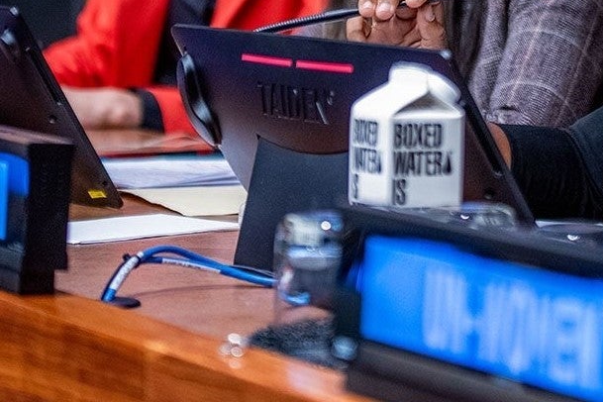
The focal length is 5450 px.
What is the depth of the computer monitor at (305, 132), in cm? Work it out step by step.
Edges: (172, 30), (531, 224)
Physical span ≈ 30.1 cm
Span in the image = sqrt((531 - 172)^2 + (224 - 30)^2) = 408 px
Depth = focal length * physical span / span in the image = 5450 * 30.1 / 408 = 402.1 cm
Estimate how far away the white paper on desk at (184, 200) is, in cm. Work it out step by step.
Edges: (122, 193), (242, 187)
Physical span ≈ 9.6 cm
Span in the image = sqrt((242 - 122)^2 + (193 - 187)^2) = 120 px
Depth = focal length * physical span / span in the image = 5450 * 9.6 / 120 = 436.0 cm
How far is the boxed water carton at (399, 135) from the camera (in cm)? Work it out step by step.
Edges: (407, 63), (407, 207)
Physical span ≈ 10.1 cm
Span in the image = 207 - 63 = 144 px
Depth = focal length * physical span / span in the image = 5450 * 10.1 / 144 = 382.3 cm
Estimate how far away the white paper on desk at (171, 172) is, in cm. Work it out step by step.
Edges: (107, 174), (230, 168)
Physical span ≈ 10.2 cm
Span in the image = sqrt((230 - 107)^2 + (174 - 168)^2) = 123 px
Depth = focal length * physical span / span in the image = 5450 * 10.2 / 123 = 452.0 cm
